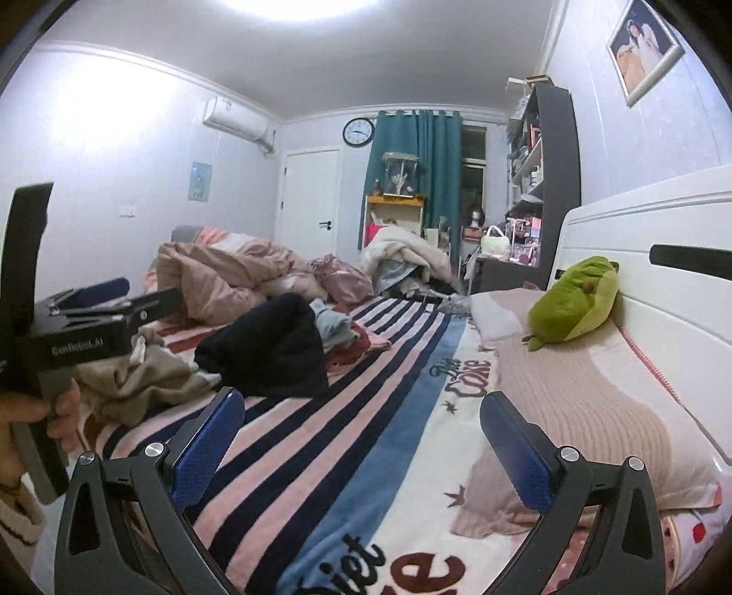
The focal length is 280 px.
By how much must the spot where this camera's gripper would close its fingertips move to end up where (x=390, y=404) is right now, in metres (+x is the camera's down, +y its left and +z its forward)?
(0.151, -0.057, 0.410)

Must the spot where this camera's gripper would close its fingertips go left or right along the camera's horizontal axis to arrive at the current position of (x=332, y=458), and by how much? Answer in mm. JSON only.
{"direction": "left", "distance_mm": 44}

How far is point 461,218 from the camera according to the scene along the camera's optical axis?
2.883 metres

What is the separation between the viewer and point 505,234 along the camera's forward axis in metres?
2.163

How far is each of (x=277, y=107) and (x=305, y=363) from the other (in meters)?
3.838

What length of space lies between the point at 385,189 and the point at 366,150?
66.3cm

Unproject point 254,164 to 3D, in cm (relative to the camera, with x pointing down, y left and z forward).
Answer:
(-190.0, 140.0, 314.7)

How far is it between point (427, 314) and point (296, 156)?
3327 millimetres

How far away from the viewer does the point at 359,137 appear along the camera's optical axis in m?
3.093

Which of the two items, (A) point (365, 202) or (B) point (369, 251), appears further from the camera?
(A) point (365, 202)

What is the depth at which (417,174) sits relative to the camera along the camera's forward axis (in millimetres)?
2831

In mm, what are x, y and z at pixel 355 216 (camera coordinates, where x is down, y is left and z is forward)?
(-1151, 75, 3338)

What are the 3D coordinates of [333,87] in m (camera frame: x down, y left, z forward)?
(-2.552, 0.321, 2.471)

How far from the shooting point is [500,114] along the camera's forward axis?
240.8 centimetres

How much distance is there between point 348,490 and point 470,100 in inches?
138.29

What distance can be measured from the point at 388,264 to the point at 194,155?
7.655 ft

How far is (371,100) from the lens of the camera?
274.2cm

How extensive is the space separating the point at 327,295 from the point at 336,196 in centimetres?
251.1

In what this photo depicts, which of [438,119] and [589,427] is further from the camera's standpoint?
[438,119]

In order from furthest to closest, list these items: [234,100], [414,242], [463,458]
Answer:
[234,100], [414,242], [463,458]

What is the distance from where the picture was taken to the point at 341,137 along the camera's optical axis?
3.175m

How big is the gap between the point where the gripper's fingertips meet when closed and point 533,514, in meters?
0.300

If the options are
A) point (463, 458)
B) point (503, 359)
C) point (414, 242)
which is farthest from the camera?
point (414, 242)

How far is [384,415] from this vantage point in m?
0.501

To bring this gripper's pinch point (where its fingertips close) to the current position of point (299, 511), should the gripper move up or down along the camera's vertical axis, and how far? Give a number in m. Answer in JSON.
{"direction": "down", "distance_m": 0.205}

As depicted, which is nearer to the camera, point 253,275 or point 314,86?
point 253,275

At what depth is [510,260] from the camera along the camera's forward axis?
1.473 m
